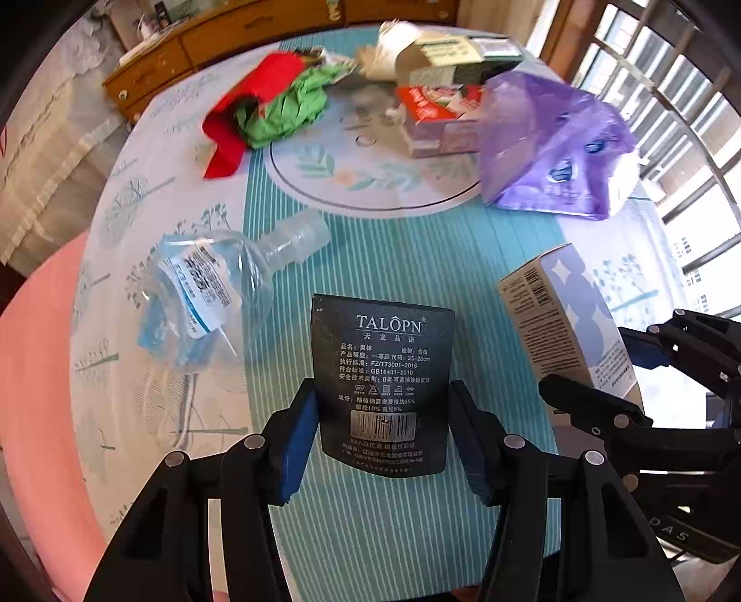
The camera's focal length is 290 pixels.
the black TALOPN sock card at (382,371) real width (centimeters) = 5.4
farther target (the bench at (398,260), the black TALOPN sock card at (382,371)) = bench
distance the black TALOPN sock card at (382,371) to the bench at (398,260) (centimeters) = 7.8
